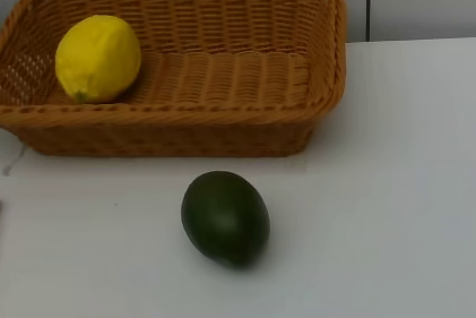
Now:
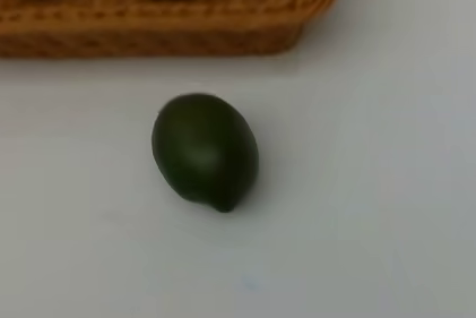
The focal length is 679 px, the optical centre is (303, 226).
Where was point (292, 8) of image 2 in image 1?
[303, 107]
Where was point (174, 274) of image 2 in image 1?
out of view
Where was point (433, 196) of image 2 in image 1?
[424, 265]
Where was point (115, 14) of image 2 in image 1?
[160, 109]
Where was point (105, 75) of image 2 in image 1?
[144, 169]
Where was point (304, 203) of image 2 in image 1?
[309, 267]
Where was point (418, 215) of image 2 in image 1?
[411, 279]
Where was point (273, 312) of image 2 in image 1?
out of view
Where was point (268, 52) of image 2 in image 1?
[283, 153]
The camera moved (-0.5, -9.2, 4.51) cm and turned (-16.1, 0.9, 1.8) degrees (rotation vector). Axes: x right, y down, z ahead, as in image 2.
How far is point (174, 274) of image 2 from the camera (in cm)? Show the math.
In image 1: out of view, so can't triangulate
Depth ≈ 41.3 cm
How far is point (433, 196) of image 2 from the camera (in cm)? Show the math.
In image 1: (424, 265)
Lens distortion: small
Without the rotation = (424, 265) rotated by (16.1, -0.9, -1.8) degrees = (414, 68)
Disparity in y = 68 − 196 = -128 px
Pixels from centre = 68 − 226 = -158 px
Depth = (focal length × move down − pixels from centre × move ahead) / disparity = (679 × (-9.2) − (-158) × 4.51) / (-128) = (-6246.8 − (-712.58)) / (-128) = -5534.22 / (-128) = 43.2 cm
